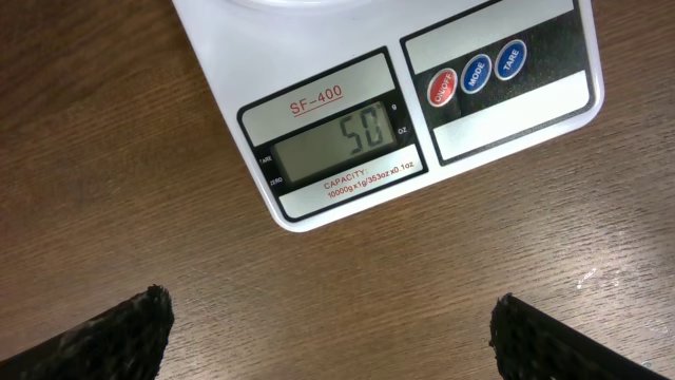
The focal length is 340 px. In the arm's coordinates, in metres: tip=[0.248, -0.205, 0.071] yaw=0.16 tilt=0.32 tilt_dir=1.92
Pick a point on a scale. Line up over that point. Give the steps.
Scale: at (381, 94)
Where the gripper would land: (346, 234)
Error right in the picture: about 0.015 m
Error up in the picture: about 0.066 m
Picture right, in the arm's axes = (cos(yaw), sin(yaw)) = (cos(0.16), sin(0.16)) = (0.987, 0.159)
Picture up, in the arm's axes = (-sin(yaw), cos(yaw)) = (-0.159, 0.987)
Move = error right * picture right + error up * picture up = 0.015 * (0.987, 0.159) + 0.066 * (-0.159, 0.987) = (0.004, 0.068) m
Target = tip + move = (0.248, -0.205) + (0.004, 0.068) = (0.252, -0.137) m
Length of the move = sqrt(0.004^2 + 0.068^2) = 0.068 m
Lined up before moving (within 0.02 m)? 0.068 >= 0.02, so no
